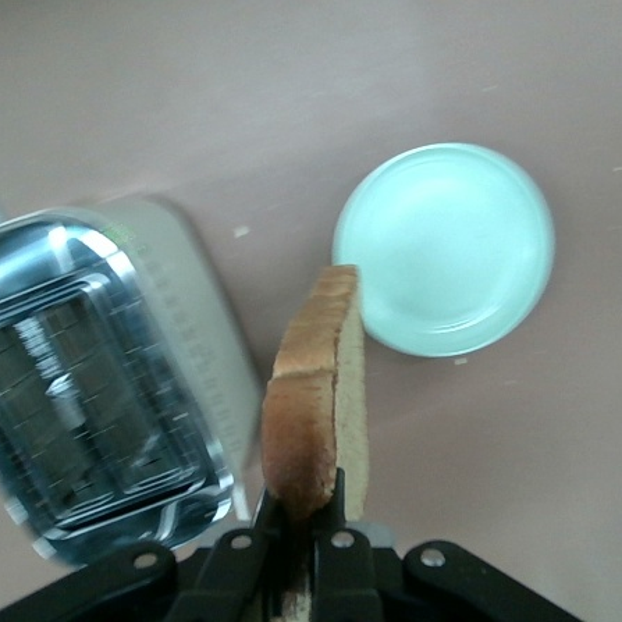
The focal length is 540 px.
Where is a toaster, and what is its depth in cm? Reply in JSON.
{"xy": [70, 372], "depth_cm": 35.0}
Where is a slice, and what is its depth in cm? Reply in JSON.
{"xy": [317, 386], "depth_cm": 14.1}
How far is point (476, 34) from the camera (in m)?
0.473
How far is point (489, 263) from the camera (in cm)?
51.4
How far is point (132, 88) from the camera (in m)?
0.476
